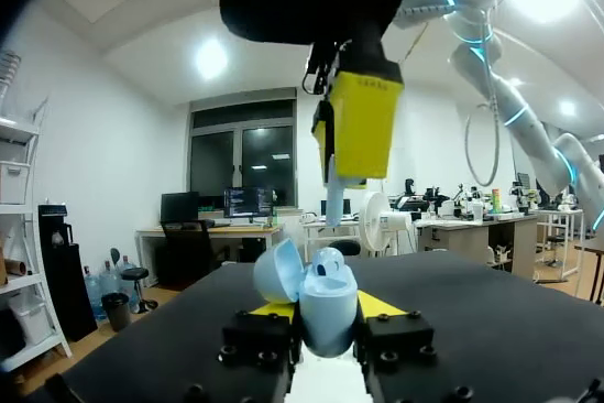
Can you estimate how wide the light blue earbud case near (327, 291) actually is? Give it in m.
Around 0.026 meters, I'd say.
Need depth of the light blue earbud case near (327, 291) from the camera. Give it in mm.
About 97 millimeters.
